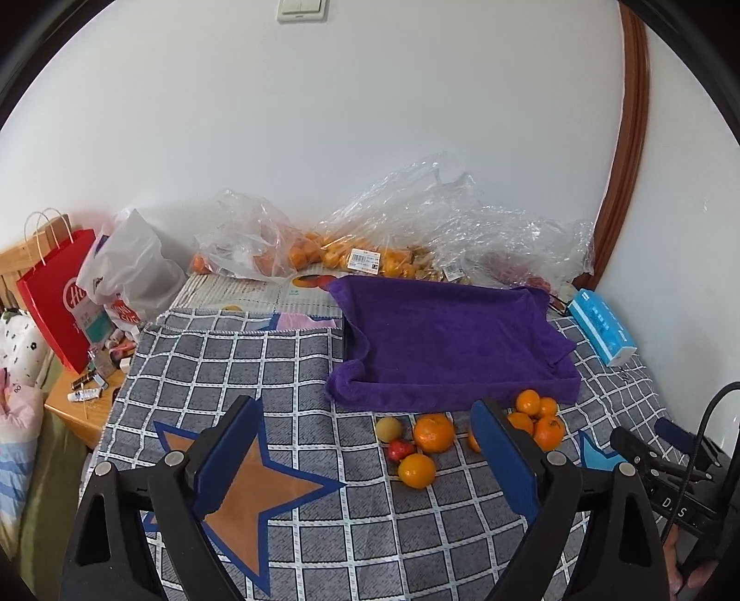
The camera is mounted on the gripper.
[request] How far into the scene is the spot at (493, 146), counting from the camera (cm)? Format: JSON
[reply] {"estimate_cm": 44.9}
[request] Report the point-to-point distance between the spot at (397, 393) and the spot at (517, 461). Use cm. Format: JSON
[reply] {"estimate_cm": 21.2}
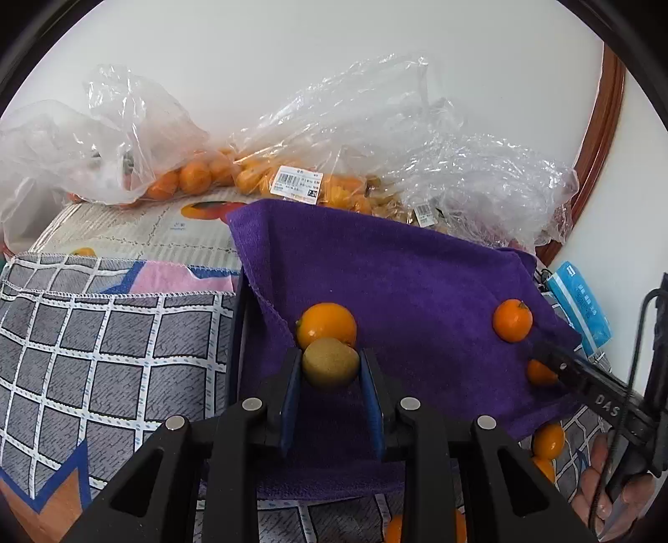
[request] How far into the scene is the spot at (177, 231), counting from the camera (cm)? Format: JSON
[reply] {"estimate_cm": 20.0}
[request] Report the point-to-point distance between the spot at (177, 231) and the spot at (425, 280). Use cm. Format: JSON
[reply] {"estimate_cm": 23.9}
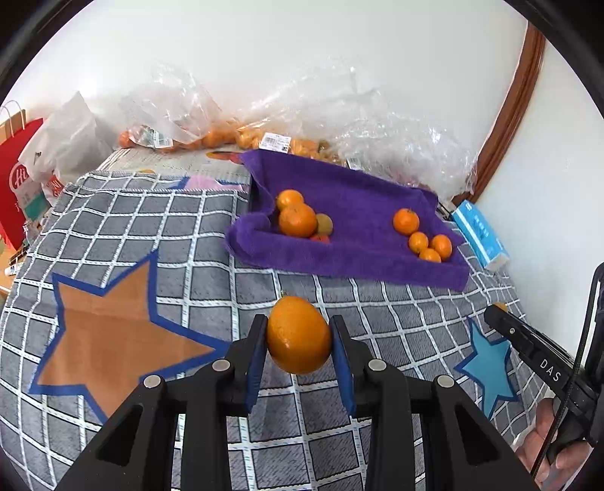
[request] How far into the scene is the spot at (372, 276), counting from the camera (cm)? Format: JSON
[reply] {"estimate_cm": 24.9}
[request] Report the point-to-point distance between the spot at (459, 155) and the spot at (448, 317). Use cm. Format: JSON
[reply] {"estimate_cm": 47.1}
